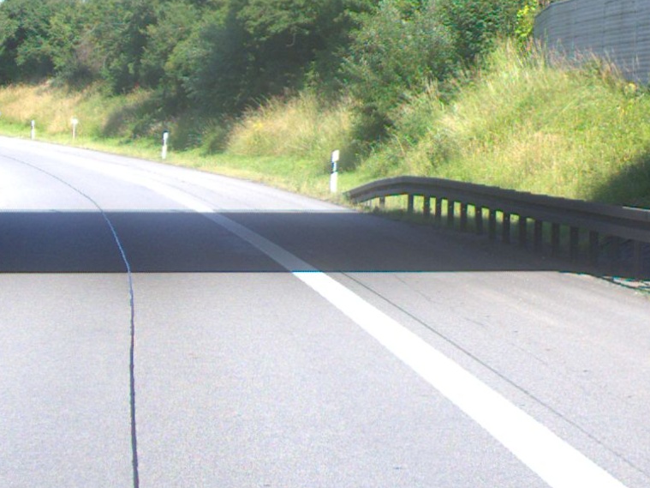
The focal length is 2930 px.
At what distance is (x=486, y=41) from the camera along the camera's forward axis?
7985 cm

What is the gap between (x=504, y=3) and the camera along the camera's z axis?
260 feet

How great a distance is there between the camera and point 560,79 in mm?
72324

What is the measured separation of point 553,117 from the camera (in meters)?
66.5

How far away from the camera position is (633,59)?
222ft

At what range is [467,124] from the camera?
74.0m

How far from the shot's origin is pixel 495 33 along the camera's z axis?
79550mm

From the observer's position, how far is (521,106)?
7292cm

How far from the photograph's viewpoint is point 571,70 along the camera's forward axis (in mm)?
72251
